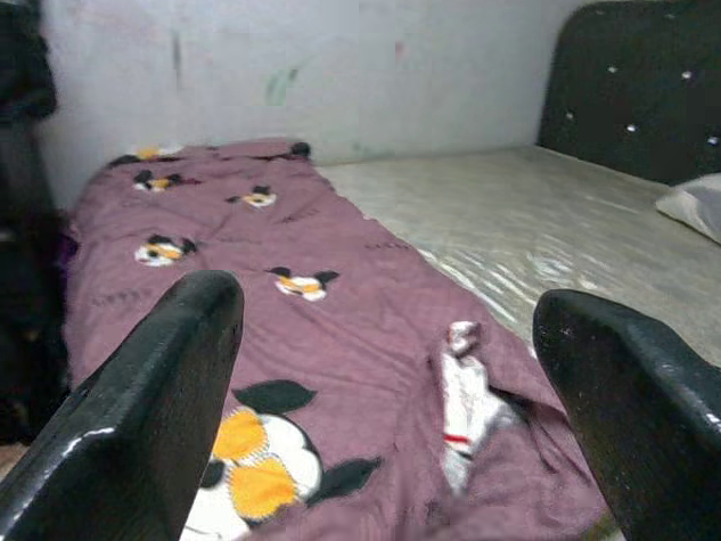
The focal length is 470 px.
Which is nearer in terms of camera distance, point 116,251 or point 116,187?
point 116,251

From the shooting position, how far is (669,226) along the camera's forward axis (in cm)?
121.3

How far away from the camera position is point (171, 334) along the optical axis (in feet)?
0.23

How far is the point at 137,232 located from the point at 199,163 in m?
0.40

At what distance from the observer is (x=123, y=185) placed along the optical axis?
1.18 metres

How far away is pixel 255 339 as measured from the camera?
2.189 feet

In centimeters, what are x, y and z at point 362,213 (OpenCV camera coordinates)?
(0.5, -13.7, 111.5)

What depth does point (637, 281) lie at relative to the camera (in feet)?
3.00

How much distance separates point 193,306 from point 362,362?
0.56 m

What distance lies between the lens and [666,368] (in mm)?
65

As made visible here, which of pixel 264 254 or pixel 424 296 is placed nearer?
pixel 424 296

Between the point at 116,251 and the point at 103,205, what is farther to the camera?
the point at 103,205

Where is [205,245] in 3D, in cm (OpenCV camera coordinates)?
(-31.1, -5.0, 93.2)

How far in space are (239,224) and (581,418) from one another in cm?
99.8

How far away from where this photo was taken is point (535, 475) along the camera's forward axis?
1.496 ft

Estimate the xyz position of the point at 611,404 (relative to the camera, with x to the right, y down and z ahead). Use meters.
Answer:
(0.041, 0.022, 0.075)

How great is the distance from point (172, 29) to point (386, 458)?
4.167ft

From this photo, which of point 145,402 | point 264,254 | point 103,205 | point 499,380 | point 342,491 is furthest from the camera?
point 103,205

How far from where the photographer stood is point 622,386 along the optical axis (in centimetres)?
7.2

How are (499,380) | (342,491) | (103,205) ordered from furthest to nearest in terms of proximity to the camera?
(103,205)
(499,380)
(342,491)

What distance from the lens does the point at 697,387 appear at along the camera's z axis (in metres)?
0.06

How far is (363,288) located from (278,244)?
0.24m

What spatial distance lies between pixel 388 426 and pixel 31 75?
3.123ft
